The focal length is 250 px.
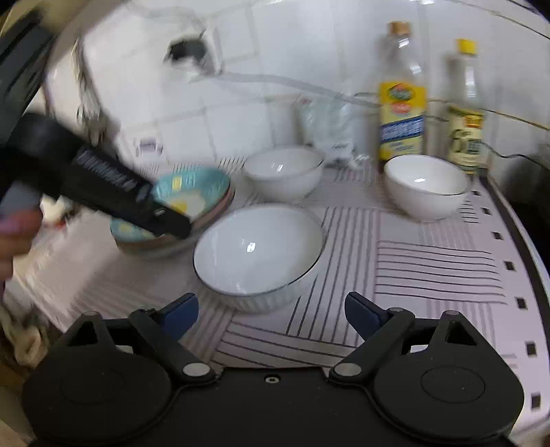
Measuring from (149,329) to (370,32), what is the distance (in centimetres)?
48.7

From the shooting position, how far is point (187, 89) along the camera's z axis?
1.570 ft

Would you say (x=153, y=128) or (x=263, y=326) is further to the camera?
(x=153, y=128)

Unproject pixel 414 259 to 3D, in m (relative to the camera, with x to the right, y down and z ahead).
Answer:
(0.161, 0.025, 0.257)

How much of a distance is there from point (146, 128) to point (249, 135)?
30.1cm

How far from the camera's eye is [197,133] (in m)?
0.550

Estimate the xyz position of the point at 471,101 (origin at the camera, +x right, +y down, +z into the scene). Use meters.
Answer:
(0.300, -0.205, 0.253)

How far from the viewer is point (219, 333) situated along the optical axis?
0.759 feet

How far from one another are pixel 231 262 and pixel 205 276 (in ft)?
0.128

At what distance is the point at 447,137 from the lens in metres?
0.321

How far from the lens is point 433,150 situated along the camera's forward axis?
1.316 ft

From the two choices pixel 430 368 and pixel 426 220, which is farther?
pixel 426 220

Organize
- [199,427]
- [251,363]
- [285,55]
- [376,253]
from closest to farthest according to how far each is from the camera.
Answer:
[199,427]
[251,363]
[376,253]
[285,55]

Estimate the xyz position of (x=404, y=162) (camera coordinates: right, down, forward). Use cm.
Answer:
(19.3, -11.0, 32.5)

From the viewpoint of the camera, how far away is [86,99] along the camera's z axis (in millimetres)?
528

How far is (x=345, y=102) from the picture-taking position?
378mm

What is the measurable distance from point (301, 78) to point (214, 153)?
272mm

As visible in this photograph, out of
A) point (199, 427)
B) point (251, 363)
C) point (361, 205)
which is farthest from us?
point (361, 205)

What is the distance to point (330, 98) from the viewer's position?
0.385 metres

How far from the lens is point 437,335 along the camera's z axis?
0.067 metres

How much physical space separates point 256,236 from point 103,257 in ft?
0.927

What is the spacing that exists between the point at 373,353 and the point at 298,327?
167 mm

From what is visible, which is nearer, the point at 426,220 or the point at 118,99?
the point at 426,220
